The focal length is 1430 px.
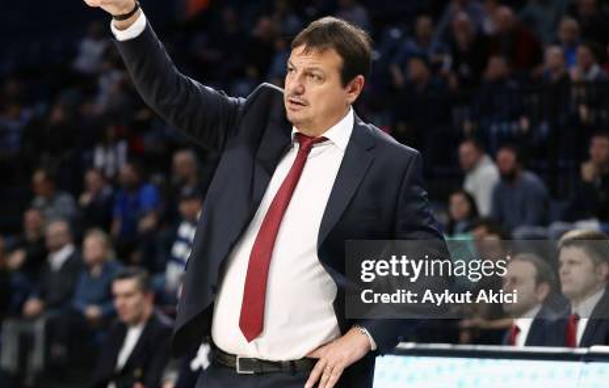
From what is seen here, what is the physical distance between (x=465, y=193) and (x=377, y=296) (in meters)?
6.29

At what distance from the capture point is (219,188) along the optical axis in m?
3.81

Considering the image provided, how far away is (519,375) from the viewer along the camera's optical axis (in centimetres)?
526

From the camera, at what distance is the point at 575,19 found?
12.2m

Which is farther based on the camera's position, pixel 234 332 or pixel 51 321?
pixel 51 321

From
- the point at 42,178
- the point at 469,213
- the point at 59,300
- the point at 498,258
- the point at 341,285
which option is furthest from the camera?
the point at 42,178

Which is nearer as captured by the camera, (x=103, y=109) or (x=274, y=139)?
(x=274, y=139)

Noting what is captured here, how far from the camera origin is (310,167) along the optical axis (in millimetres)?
3798

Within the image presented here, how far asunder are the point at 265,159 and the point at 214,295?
1.28 ft

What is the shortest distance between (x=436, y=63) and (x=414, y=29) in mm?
1636

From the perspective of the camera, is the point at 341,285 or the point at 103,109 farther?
the point at 103,109

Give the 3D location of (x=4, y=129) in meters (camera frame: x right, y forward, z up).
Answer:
(-3.47, 16.49, 0.75)

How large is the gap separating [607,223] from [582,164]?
76cm

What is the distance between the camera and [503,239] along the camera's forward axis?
858 centimetres

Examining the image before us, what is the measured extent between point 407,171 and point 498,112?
301 inches

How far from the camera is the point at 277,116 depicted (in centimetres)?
390

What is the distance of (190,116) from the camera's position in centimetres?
380

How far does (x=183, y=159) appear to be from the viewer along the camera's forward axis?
12448 millimetres

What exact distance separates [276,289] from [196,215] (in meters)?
7.88

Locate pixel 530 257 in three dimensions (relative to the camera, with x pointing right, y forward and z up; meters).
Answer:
(0.94, 5.94, -0.26)

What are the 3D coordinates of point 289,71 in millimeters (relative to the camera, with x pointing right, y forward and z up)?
(-40, 3744, 321)

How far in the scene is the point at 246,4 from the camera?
1794 centimetres

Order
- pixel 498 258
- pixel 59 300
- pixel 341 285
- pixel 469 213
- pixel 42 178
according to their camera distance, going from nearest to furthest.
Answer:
pixel 341 285 < pixel 498 258 < pixel 469 213 < pixel 59 300 < pixel 42 178
